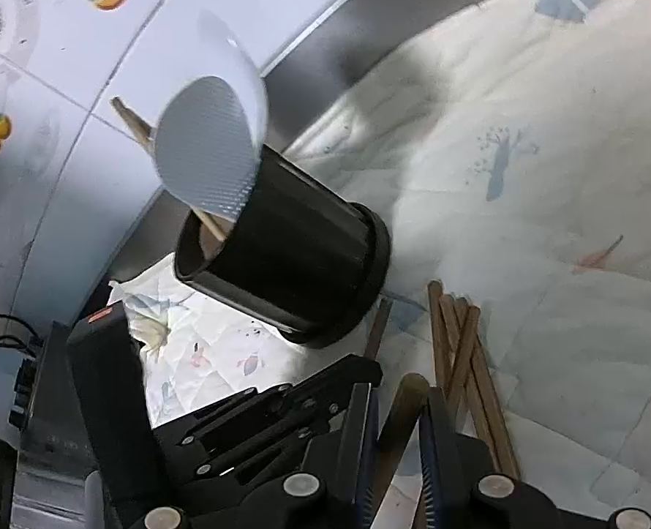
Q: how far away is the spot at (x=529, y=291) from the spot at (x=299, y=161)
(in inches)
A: 10 inches
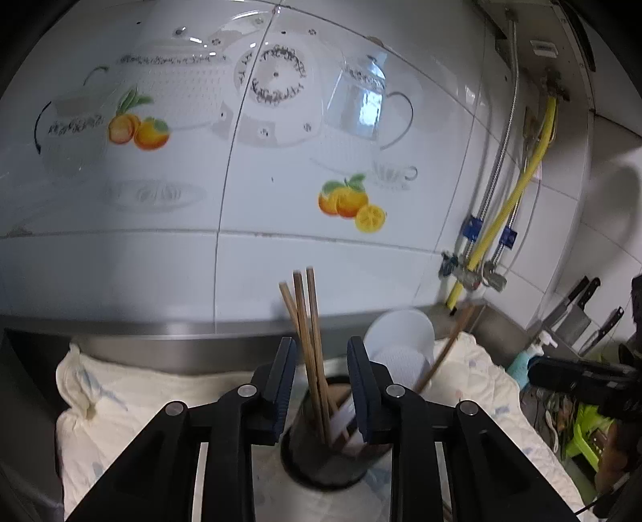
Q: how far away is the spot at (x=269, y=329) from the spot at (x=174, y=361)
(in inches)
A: 5 inches
